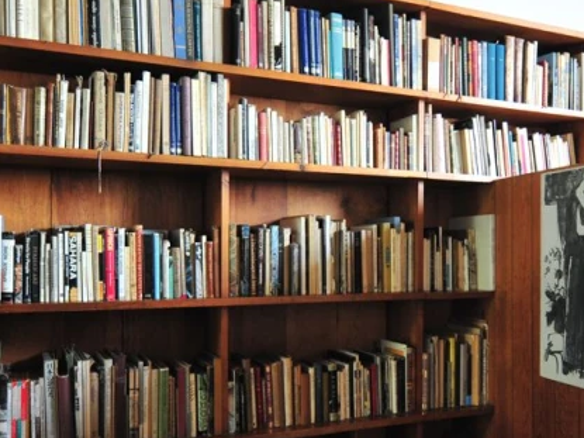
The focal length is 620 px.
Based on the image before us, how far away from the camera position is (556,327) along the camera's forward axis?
7.32ft

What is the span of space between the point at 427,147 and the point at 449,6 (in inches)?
23.6

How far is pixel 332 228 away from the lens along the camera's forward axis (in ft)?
8.17

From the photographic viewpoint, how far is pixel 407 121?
2.67 metres

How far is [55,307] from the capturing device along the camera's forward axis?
2.09 meters

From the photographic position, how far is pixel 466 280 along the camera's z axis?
2.70m

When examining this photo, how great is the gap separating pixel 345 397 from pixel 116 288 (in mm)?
981

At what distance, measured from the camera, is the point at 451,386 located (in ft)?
8.60

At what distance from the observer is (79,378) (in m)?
2.14

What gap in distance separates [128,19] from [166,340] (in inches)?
47.5

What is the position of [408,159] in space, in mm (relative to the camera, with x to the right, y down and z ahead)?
(499, -249, 2605)

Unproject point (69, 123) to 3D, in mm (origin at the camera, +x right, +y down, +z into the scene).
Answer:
(-732, -314, 2186)

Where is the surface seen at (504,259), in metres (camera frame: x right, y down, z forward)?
(0.92, 0.18, 2.59)

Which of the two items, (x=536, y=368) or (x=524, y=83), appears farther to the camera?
(x=524, y=83)

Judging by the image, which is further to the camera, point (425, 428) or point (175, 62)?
point (425, 428)

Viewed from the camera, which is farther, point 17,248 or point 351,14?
point 351,14

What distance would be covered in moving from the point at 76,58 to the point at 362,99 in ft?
3.69

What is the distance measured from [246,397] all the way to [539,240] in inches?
50.9

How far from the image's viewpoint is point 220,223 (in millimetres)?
2322

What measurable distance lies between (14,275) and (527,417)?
77.5 inches

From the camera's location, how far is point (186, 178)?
8.44 feet
